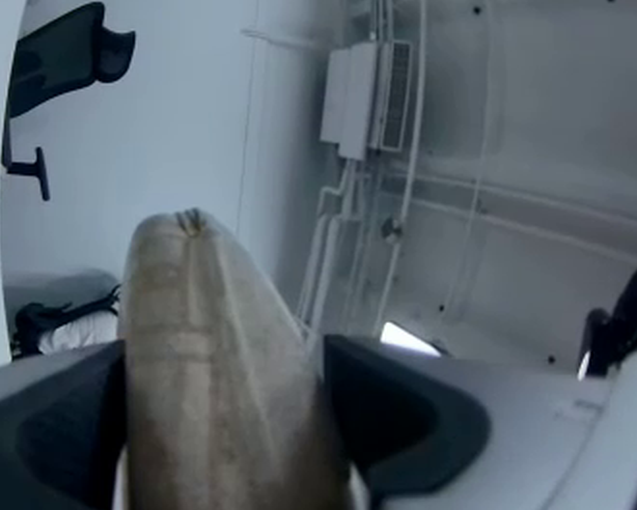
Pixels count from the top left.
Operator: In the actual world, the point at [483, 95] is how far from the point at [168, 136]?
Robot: approx. 2.42 meters
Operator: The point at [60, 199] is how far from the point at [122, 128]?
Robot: approx. 0.67 meters
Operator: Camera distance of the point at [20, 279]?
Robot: approx. 1.34 meters
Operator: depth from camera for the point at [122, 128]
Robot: approx. 1.51 meters
